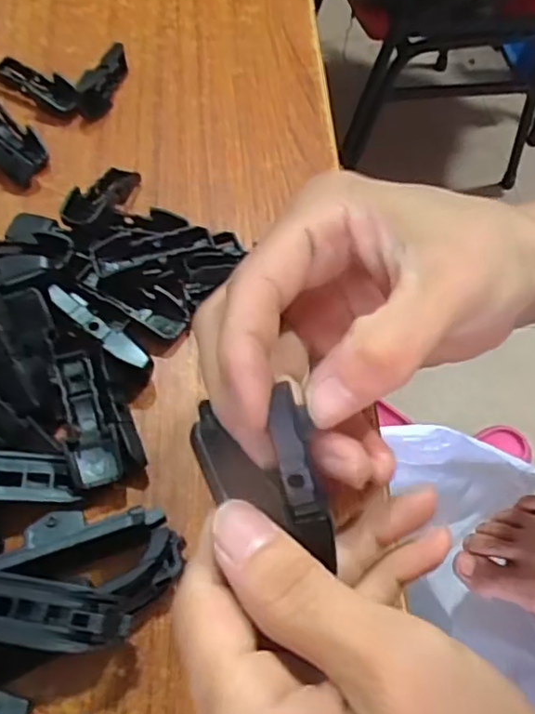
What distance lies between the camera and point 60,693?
189 millimetres

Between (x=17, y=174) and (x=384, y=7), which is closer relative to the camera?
(x=17, y=174)

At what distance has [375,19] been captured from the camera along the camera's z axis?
33.53 inches

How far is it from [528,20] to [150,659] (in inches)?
38.49

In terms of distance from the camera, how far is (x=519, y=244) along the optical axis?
0.567 ft

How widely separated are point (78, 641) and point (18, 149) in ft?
0.761

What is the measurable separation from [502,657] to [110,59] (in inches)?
19.31

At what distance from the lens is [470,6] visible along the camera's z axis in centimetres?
82.4

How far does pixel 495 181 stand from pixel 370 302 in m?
1.073

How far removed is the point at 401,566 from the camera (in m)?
0.165

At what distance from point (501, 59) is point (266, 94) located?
1.164 m

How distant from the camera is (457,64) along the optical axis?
4.222ft

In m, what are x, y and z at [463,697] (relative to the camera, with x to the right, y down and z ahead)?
(0.037, 0.064, 0.110)

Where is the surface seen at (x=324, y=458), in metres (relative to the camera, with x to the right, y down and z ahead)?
(0.015, 0.027, 0.157)

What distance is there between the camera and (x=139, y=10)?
365 mm

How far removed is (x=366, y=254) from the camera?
0.170 metres

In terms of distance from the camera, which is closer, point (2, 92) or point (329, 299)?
point (329, 299)

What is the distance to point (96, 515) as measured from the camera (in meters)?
0.217

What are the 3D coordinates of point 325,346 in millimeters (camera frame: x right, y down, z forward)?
(18, -3, 189)

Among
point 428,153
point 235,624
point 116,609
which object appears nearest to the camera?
point 235,624

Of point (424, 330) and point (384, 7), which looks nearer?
point (424, 330)

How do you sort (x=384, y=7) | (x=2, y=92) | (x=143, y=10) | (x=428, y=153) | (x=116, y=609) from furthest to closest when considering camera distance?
(x=428, y=153) → (x=384, y=7) → (x=143, y=10) → (x=2, y=92) → (x=116, y=609)

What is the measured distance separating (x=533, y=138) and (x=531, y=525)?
847mm
